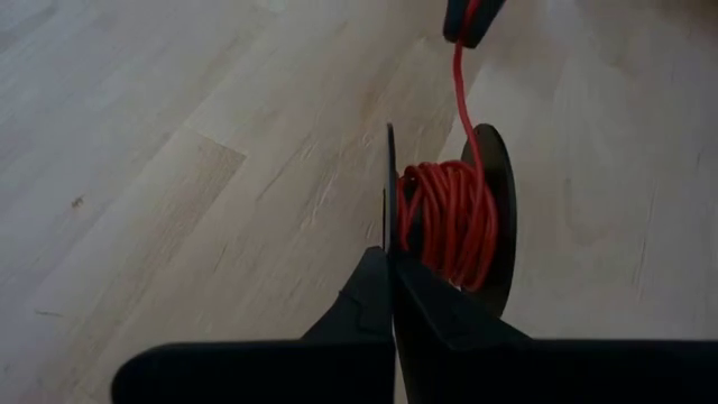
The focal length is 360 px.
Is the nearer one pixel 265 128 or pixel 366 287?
pixel 366 287

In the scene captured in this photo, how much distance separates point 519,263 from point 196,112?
18.4 cm

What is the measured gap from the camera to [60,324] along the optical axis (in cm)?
15.1

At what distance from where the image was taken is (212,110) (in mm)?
201

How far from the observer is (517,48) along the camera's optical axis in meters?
0.224

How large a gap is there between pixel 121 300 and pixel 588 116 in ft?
0.826

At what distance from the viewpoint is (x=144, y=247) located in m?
0.166

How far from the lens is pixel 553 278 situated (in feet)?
0.525

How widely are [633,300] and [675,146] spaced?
0.313 feet

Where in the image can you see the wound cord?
(450,219)

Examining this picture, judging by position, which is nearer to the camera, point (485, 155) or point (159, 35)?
point (485, 155)

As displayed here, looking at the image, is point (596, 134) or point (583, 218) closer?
point (583, 218)

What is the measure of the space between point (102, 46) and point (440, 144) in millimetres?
216

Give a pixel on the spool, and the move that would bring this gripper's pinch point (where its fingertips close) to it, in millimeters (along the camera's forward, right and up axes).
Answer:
(491,213), offset (4, 31, 16)

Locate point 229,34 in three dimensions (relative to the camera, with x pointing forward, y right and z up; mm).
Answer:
(228, -84, 108)

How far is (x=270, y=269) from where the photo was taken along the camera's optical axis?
0.162 m

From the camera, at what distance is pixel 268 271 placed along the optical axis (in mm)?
161

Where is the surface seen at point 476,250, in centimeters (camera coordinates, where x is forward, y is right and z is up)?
(11.3, 3.6, -1.4)

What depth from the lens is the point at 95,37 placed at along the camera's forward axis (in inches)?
8.95
